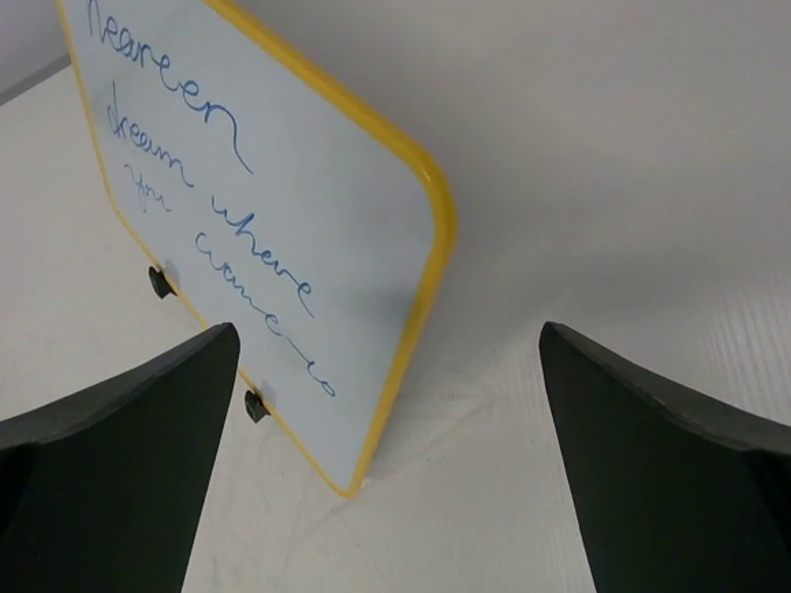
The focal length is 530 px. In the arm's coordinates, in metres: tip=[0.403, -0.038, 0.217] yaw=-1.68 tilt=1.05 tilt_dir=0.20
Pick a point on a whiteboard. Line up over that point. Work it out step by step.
Whiteboard: pixel (291, 216)
Going straight down, the gripper lands at: (546, 328)
Offset right in the picture ≈ -0.081 m
Offset up in the picture ≈ 0.051 m
Picture right, in the arm's axes = (cos(yaw), sin(yaw)) = (cos(-1.68), sin(-1.68)) = (-0.109, -0.994)
Picture up, in the arm's axes = (-sin(yaw), cos(yaw)) = (0.994, -0.109)
Move = offset right × picture right + offset up × picture up = -0.081 × (-0.109, -0.994) + 0.051 × (0.994, -0.109) = (0.060, 0.075) m
Goal = tip + move = (0.403, -0.038) + (0.060, 0.075) = (0.463, 0.037) m
Distance to move = √(0.060² + 0.075²) = 0.096 m
Lined up to begin with (within 0.02 m)? 0.096 ≥ 0.02, so no
